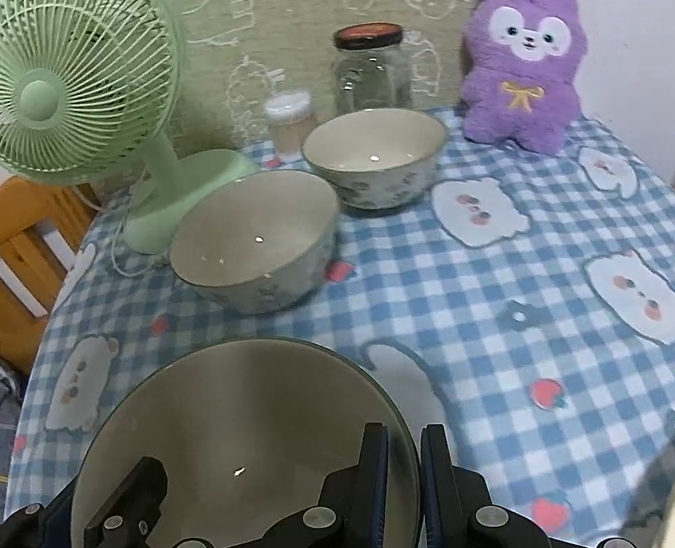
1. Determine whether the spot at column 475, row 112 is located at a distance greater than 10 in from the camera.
Yes.
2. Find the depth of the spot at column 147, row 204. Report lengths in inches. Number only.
17.2
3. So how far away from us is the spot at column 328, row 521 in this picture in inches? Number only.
2.9
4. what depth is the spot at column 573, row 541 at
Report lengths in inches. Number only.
6.4
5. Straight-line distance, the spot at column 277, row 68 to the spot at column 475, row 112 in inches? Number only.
9.5
